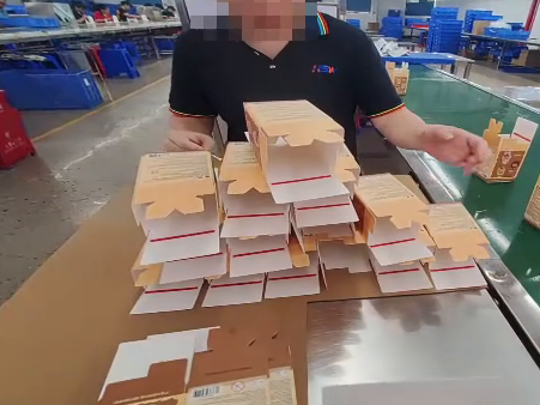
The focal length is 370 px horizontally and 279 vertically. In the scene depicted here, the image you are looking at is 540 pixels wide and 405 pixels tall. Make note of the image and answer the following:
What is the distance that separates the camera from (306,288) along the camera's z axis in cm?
49.0

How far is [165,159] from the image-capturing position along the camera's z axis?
462mm

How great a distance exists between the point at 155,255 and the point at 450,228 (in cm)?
36.3

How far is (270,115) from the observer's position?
391mm

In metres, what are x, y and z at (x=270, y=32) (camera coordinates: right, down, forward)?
(0.008, -0.420, 0.747)

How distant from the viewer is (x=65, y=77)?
4084mm

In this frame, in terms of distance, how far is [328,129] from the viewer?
0.340 meters

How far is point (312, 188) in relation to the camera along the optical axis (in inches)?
14.72

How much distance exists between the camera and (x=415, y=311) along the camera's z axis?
43.2 cm

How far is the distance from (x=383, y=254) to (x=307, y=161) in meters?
0.180

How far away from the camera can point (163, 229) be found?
44.6cm

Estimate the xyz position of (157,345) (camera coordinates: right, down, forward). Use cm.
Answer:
(-10.8, 19.0, 41.3)

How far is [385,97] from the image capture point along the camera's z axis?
879mm

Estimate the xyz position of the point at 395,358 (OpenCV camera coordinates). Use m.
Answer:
(0.132, 0.221, 0.370)

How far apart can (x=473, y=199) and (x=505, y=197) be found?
8.2cm

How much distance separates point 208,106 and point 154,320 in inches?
25.90

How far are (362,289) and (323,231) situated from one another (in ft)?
0.385
